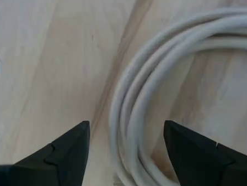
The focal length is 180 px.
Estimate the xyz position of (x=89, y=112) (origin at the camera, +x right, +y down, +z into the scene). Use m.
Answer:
(-0.024, 0.013, 0.122)

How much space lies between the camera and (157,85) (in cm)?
11.4

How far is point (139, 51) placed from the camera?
0.375 feet

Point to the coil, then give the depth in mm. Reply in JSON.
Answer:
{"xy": [153, 104], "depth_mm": 121}

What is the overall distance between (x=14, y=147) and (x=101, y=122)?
0.228 ft

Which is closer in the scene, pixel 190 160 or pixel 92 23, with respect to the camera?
pixel 190 160

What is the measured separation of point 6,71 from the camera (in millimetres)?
117

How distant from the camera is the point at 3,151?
0.416 feet

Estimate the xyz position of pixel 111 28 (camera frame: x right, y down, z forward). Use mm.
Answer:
(-8, -40, 112)

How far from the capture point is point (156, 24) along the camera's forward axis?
112mm

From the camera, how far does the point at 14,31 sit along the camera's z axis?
0.11m

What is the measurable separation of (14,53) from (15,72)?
0.01m

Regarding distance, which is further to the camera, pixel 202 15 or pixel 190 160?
pixel 202 15

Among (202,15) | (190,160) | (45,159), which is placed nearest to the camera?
(45,159)

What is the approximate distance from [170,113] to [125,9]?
0.07 meters

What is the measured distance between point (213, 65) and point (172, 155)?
0.204ft

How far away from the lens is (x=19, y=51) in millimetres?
114

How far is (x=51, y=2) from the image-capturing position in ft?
0.36
